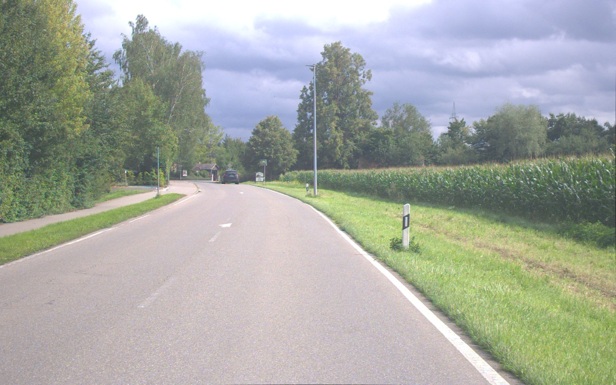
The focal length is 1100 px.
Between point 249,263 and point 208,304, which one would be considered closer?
point 208,304

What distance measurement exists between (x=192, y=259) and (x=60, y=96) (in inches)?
1058

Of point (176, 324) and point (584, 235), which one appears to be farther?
point (584, 235)

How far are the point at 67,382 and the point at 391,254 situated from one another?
40.3 feet

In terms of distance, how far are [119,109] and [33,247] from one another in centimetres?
3777

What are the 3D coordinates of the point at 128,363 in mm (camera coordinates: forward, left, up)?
(8755, 1410, -1381)

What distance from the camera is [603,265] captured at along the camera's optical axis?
19.6m

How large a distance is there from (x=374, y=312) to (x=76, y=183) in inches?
1660

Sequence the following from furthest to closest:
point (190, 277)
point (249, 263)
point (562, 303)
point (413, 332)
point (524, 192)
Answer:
point (524, 192) > point (249, 263) > point (190, 277) > point (562, 303) > point (413, 332)

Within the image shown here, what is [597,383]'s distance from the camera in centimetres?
751

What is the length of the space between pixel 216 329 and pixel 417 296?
145 inches

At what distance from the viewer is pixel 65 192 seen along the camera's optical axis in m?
50.4

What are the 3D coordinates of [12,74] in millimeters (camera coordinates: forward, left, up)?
(34475, 9198, 3567)

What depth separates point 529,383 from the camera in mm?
8099

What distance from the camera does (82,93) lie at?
47944 mm

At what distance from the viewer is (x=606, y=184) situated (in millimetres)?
30003

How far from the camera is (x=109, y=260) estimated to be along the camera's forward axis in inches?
756

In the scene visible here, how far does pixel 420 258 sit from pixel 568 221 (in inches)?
465

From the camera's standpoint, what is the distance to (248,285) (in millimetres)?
14557

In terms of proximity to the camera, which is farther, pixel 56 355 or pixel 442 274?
pixel 442 274

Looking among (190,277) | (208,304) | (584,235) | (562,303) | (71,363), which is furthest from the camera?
(584,235)

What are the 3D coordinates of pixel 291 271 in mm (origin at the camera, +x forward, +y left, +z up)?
(16884, 223, -1260)

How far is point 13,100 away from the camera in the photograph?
3682cm
